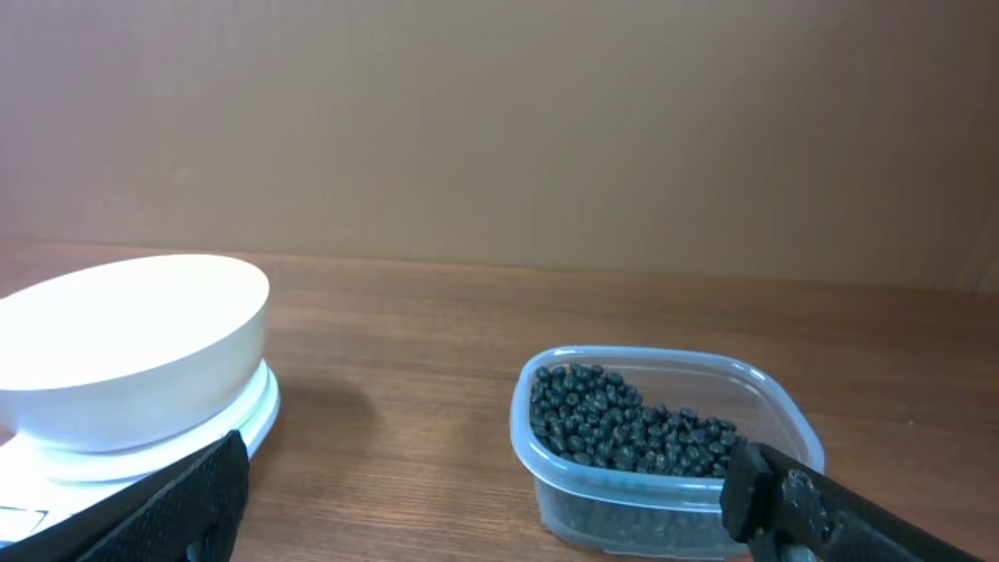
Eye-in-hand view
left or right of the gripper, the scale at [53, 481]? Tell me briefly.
Pretty sure it's left.
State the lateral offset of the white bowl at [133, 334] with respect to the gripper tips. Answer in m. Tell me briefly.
My estimate is 0.271 m left.
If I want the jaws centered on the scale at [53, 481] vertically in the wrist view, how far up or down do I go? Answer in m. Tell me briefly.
0.153 m down relative to the gripper axis.
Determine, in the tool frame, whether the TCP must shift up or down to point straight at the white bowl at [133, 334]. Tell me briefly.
The gripper should go down.
